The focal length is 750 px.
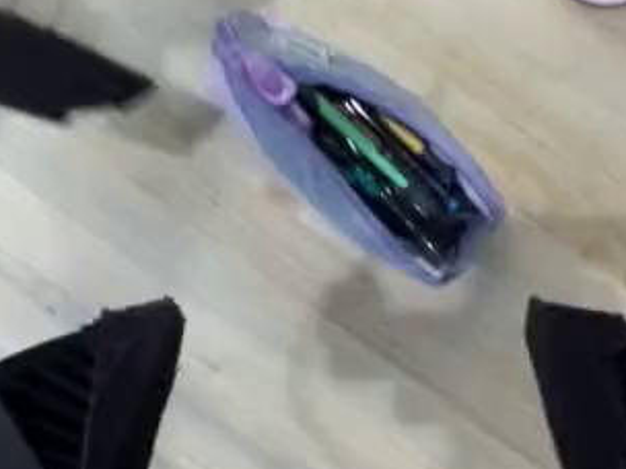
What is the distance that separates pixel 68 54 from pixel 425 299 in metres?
0.277

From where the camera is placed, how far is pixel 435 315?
517 mm

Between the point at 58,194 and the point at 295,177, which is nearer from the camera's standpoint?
the point at 295,177

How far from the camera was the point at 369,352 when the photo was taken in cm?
52.1

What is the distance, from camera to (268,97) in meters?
0.426

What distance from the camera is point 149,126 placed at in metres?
0.537

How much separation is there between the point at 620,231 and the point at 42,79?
1.217 feet

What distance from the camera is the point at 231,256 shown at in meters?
0.531

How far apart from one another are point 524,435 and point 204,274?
249mm

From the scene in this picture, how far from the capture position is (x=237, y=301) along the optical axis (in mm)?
530

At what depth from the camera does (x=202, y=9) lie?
1.750 ft

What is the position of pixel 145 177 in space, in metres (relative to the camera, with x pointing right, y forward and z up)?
(-0.117, 0.537, 0.039)

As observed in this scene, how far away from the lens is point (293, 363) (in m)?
0.527

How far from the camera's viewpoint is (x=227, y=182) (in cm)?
53.1

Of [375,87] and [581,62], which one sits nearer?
[375,87]

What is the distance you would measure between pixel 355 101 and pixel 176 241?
0.173 m

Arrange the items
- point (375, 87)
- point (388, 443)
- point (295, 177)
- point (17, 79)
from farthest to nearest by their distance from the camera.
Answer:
point (388, 443) > point (295, 177) > point (375, 87) > point (17, 79)

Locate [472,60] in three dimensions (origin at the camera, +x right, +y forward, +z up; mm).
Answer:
(109, 514, 118)

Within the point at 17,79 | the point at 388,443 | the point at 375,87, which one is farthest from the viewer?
the point at 388,443

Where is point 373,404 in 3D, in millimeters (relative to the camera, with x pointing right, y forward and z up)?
(43, 521, -119)

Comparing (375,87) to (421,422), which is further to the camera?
(421,422)

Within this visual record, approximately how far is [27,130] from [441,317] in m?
0.320

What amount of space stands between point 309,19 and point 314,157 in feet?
0.462
